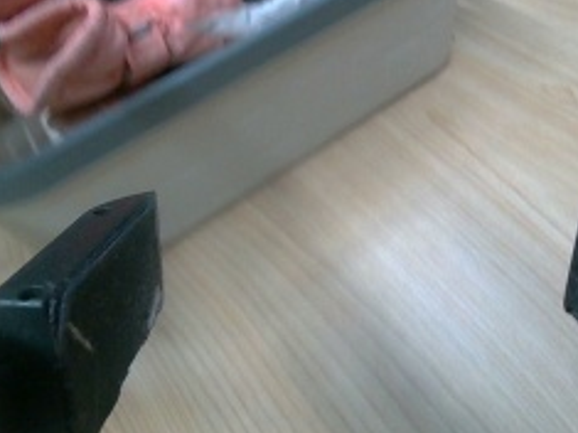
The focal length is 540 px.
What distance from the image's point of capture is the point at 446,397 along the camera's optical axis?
0.20 metres

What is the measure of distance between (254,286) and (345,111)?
101 mm

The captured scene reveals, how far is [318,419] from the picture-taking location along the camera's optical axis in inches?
8.05

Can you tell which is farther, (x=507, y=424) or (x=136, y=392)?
(x=136, y=392)

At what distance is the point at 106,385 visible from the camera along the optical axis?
7.5 cm

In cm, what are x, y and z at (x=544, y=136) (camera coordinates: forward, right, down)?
(25.9, 12.7, -4.0)

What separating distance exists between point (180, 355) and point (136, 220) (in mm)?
162

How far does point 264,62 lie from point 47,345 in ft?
0.56

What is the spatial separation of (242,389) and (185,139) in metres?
0.10

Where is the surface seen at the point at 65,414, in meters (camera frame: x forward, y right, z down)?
(0.065, -0.027, 0.024)

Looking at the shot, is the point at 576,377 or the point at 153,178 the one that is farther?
the point at 153,178

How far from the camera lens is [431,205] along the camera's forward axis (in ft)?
0.82

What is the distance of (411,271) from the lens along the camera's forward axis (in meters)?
0.23

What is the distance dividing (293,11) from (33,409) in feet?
0.60

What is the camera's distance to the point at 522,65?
29.1cm

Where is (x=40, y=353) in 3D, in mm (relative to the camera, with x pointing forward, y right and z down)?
(63, -28, 16)

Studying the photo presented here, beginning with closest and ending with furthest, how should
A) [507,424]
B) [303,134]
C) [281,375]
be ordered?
[507,424], [281,375], [303,134]

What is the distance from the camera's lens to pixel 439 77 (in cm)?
29.9

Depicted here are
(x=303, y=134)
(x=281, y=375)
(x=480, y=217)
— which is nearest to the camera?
(x=281, y=375)

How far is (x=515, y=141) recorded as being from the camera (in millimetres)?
261

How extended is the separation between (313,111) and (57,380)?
211mm

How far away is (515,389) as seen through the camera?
195mm
